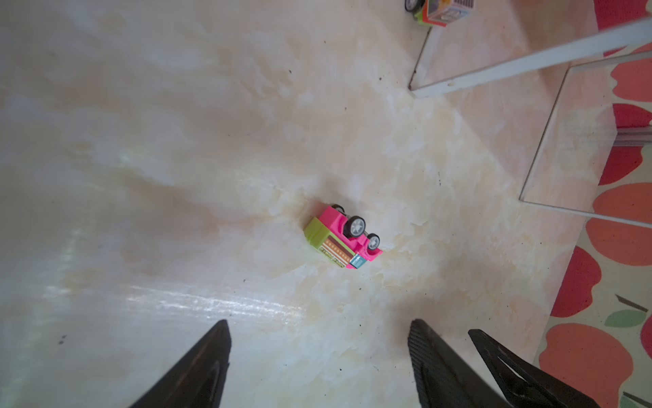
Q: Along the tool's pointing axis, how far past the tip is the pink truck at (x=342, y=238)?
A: 62 mm or so.
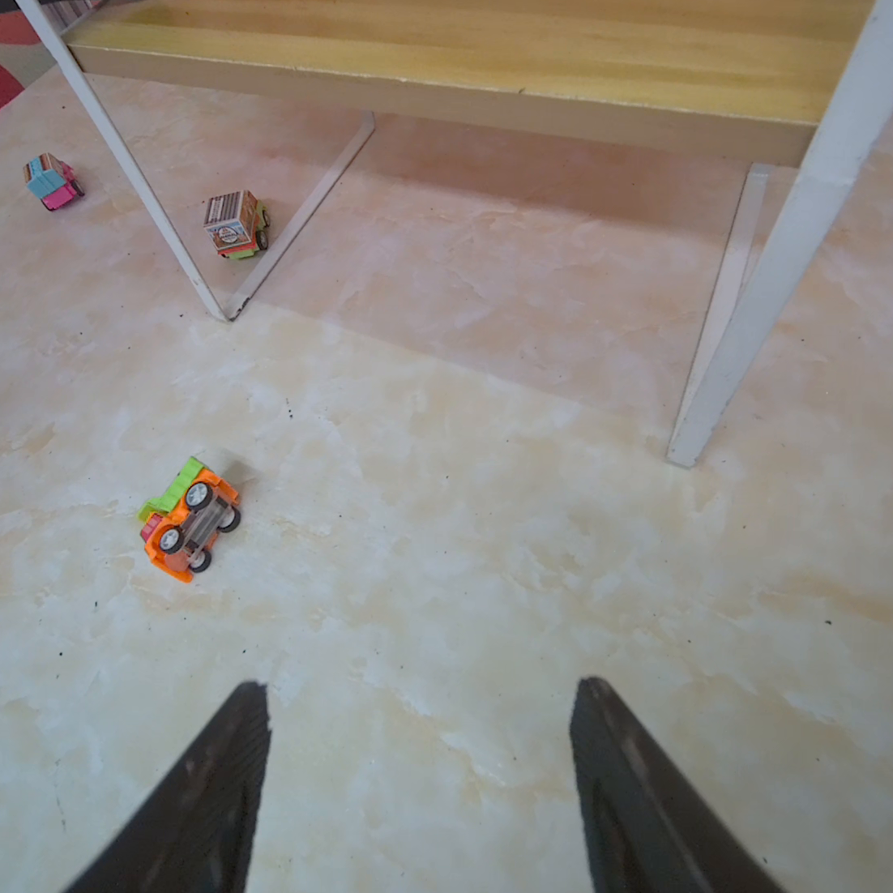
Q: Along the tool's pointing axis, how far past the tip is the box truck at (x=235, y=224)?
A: 305 mm or so.
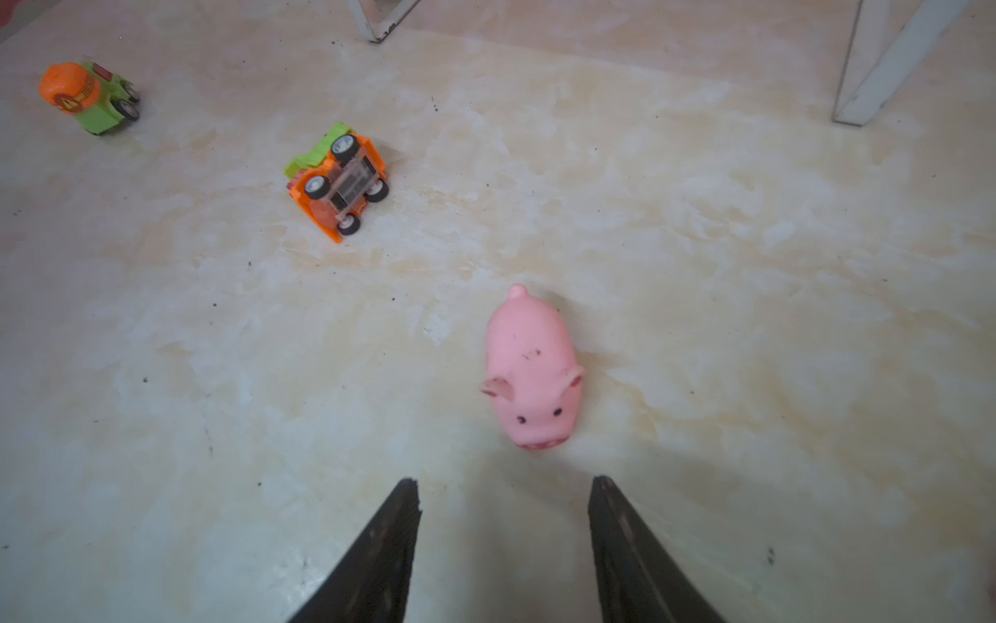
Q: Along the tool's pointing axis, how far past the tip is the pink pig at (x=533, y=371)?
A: 25 mm or so.
